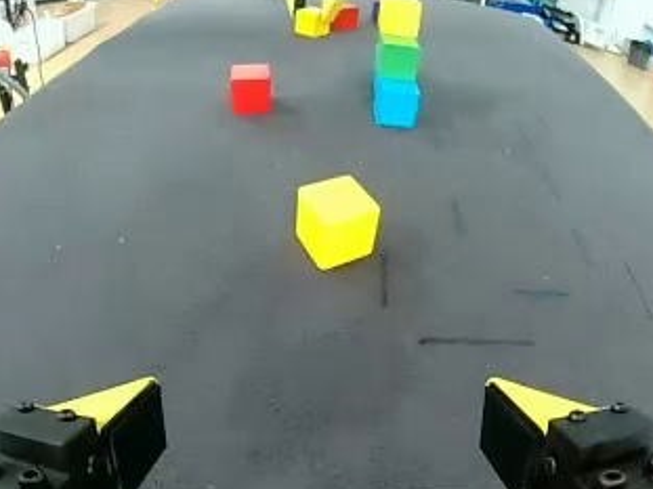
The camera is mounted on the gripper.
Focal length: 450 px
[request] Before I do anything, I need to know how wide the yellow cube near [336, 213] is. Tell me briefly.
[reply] Probably around 0.044 meters.
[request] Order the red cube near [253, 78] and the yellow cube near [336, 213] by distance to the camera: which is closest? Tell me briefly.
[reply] The yellow cube sits closer.
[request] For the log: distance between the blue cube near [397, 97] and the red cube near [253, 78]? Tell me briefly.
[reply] Best guess: 0.110 meters.
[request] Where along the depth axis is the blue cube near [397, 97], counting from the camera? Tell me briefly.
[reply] Estimated at 0.321 meters.
